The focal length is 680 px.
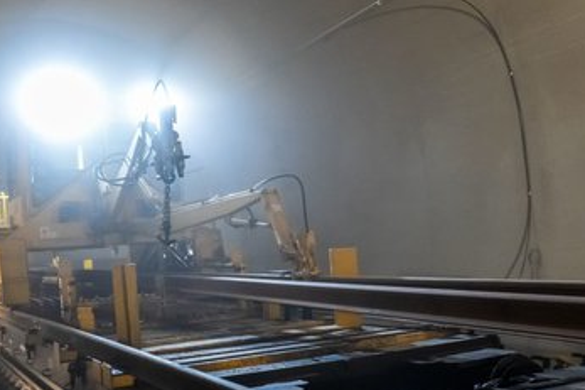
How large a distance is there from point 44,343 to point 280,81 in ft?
14.8

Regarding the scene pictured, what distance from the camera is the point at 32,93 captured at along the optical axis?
35.4 ft

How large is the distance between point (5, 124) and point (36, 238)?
4.76 m

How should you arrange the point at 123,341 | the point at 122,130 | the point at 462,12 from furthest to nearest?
the point at 122,130 > the point at 462,12 > the point at 123,341

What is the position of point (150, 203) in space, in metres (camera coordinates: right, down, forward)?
(-1.76, 0.11, 8.38)

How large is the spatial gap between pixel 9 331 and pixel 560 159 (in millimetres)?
7884

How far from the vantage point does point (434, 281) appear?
426 cm

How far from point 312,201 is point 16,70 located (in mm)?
5080

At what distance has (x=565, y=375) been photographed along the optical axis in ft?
11.7

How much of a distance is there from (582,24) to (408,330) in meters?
2.82

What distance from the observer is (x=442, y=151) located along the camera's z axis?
709cm

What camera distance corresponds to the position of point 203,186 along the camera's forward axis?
39.5ft

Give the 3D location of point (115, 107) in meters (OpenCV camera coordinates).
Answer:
(-3.02, -1.48, 11.61)

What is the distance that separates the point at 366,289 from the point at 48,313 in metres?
5.14

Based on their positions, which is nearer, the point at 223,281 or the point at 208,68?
the point at 223,281

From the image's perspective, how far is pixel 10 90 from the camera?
1106 cm

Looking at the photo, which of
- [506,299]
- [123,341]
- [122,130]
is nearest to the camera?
[506,299]

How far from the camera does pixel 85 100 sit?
11.0 m

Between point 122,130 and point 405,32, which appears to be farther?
point 122,130

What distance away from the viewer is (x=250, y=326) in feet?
20.0

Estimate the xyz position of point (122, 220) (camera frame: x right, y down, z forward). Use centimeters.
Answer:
(-207, 31, 818)

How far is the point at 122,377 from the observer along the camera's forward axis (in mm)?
4412

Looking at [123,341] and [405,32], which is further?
[405,32]
